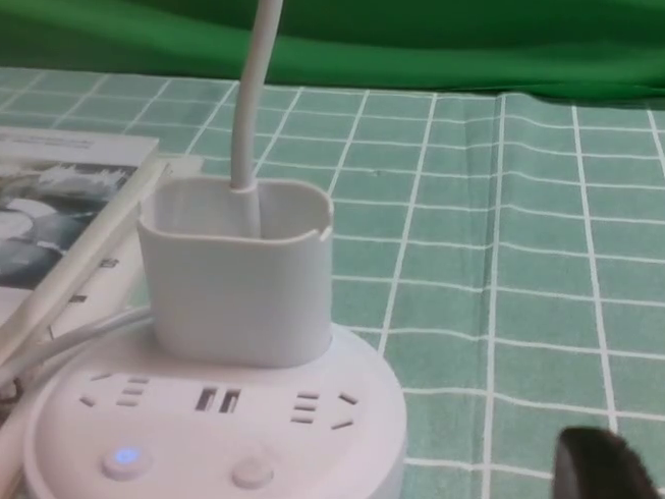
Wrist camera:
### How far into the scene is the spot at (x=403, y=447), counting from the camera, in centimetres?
Depth: 32.1 centimetres.

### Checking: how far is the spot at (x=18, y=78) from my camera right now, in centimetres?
67.0 centimetres.

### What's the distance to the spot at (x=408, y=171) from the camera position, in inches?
21.7 inches or so.

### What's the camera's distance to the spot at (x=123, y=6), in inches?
Roughly 26.5 inches.

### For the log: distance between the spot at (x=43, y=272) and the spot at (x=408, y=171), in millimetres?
~236 millimetres

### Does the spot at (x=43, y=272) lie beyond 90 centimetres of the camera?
Nope

